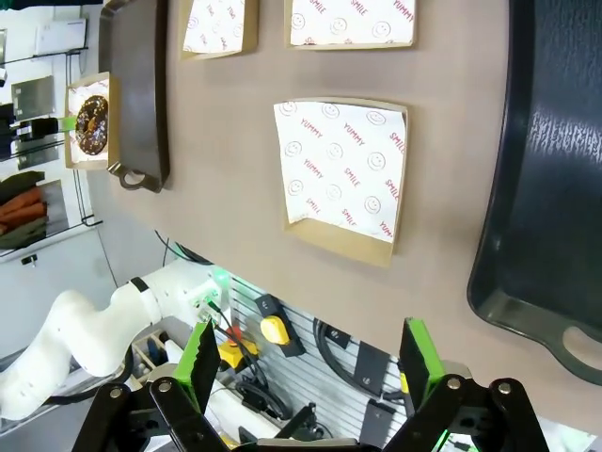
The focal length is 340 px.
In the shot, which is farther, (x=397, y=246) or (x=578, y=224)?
(x=397, y=246)

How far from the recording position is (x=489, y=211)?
9.15 inches

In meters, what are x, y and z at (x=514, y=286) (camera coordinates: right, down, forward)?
(0.185, 0.046, 0.256)

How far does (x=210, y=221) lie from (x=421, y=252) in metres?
0.33

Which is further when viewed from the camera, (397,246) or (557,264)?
(397,246)

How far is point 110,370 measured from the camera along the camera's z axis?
0.59 m

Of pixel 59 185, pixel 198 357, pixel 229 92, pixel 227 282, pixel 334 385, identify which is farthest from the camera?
pixel 59 185

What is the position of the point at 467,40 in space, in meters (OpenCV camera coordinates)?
(0.133, -0.157, 0.222)

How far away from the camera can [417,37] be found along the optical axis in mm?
247

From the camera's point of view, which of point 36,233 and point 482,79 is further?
point 36,233

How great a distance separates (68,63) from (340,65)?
3775 mm

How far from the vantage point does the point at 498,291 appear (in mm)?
263

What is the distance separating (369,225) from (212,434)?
0.946ft

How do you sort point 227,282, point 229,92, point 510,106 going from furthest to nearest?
1. point 227,282
2. point 229,92
3. point 510,106

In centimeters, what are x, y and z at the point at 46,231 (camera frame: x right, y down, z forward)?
(-274.5, -3.4, 294.2)

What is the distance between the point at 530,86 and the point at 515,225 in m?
0.11

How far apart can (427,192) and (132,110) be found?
56.4cm

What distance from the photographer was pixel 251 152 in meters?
0.41

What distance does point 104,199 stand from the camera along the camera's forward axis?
309.9 cm

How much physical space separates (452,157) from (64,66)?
3949 millimetres

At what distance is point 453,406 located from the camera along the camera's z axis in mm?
79

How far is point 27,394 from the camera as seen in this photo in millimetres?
437

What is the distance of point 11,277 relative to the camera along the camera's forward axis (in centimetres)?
266.9
